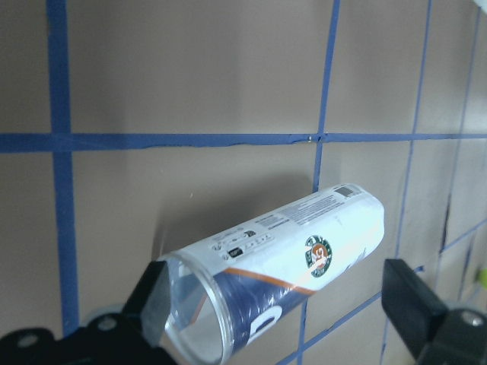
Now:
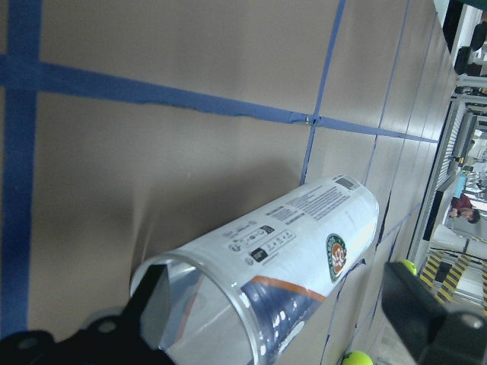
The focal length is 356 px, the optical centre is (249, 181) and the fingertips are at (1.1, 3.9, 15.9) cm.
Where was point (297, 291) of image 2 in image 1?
[268, 281]
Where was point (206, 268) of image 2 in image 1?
[190, 263]
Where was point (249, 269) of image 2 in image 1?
[223, 263]
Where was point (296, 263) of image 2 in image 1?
[269, 259]
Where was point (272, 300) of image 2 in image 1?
[241, 287]
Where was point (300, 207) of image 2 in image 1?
[288, 215]
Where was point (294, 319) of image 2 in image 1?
[264, 304]
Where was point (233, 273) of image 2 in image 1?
[209, 266]
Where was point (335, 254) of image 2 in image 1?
[315, 252]
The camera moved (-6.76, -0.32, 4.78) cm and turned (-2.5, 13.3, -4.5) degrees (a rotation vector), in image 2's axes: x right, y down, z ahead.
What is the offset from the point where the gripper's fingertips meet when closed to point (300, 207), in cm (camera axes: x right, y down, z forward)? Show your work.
In image 1: (288, 215)
Lens distortion: small
Without the rotation = (288, 215) rotated by (2.5, -13.3, 4.5) degrees = (203, 199)
Disparity in x = 203 - 300 = -97 px
Pixels from centre = 203 - 249 = -46 px
Depth = (focal length × move right - pixels from centre × move ahead) / disparity = (356 × (-6.76) - (-46) × 4.78) / (-97) = (-2406.56 - (-219.88)) / (-97) = -2186.68 / (-97) = 22.5 cm
Right of the camera = (x - centre x) × depth / focal length = (300 - 249) × 22.5 / 356 = 3.2 cm
Down from the camera = (y - centre y) × depth / focal length = (207 - 181) × 22.5 / 356 = 1.6 cm
From the fingertips = (right, down, depth) - fingertips = (3.2, 1.6, 22.5) - (1.1, 3.9, 15.9) = (2.1, -2.3, 6.6) cm
Between the fingers? no
